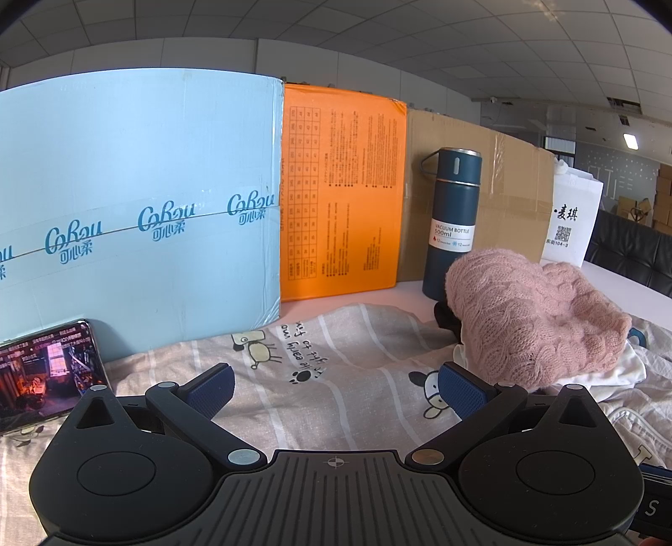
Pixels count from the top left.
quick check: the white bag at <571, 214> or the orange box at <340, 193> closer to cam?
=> The orange box is closer to the camera.
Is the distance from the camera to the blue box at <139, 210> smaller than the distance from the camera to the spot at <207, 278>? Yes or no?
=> yes
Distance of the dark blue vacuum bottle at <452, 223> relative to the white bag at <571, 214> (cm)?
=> approx 51.0 cm
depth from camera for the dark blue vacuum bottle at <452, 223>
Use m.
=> 0.402 m.
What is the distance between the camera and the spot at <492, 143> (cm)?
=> Close to 45.7 cm.
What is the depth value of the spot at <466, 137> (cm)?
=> Its depth is about 43.8 cm.
